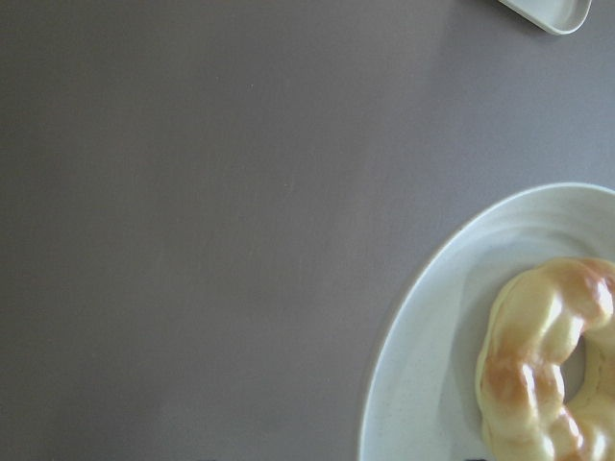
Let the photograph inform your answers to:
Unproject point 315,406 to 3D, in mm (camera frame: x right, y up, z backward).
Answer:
(6, -143, -368)

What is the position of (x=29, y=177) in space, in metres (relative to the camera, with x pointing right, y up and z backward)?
(-0.177, 0.036, -0.283)

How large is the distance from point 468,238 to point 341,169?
0.620 ft

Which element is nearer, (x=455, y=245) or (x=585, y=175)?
(x=455, y=245)

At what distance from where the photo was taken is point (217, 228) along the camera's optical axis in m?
0.328

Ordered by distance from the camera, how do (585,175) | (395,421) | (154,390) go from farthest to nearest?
(585,175), (154,390), (395,421)

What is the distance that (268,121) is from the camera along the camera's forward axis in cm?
33.3

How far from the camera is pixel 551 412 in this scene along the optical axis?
17.5 cm

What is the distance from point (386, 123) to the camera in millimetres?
367

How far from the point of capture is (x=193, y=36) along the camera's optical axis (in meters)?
0.309

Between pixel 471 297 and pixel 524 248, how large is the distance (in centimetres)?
3.3

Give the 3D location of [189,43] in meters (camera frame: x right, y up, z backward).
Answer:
(-0.082, 0.131, -0.309)

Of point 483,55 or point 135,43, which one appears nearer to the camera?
point 135,43

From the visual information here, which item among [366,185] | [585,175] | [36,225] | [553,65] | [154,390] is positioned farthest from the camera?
[585,175]

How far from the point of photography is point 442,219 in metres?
0.394

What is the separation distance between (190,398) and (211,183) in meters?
0.160

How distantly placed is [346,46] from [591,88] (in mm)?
268

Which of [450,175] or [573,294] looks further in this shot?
[450,175]

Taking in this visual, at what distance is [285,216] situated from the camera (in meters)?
0.344

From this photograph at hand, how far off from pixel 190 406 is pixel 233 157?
188 millimetres

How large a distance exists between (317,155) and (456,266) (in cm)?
19.3

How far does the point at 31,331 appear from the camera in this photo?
0.292 metres

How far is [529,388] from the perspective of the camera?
170mm
